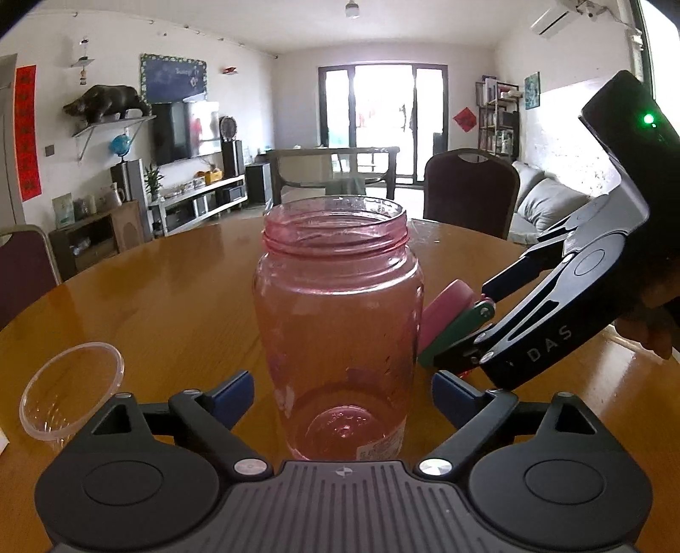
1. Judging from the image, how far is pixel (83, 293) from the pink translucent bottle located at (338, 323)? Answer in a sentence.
distance from pixel (83, 293) to the pink translucent bottle located at (338, 323) is roughly 0.51 m
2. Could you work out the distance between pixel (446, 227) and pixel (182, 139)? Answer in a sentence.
The actual distance between pixel (446, 227) and pixel (182, 139) is close to 3.02 m.
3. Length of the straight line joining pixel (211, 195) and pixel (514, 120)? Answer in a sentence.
Measured point to point, pixel (211, 195) and pixel (514, 120) are 3.51 m apart.
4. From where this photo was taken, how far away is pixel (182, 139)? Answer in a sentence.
The estimated depth of pixel (182, 139) from the camera is 2.53 m.
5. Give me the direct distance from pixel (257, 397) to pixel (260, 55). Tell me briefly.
The distance separating pixel (257, 397) and pixel (260, 55) is roughly 4.79 m.
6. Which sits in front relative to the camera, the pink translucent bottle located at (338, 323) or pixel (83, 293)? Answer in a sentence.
Between the pink translucent bottle located at (338, 323) and pixel (83, 293), the one more in the foreground is the pink translucent bottle located at (338, 323).
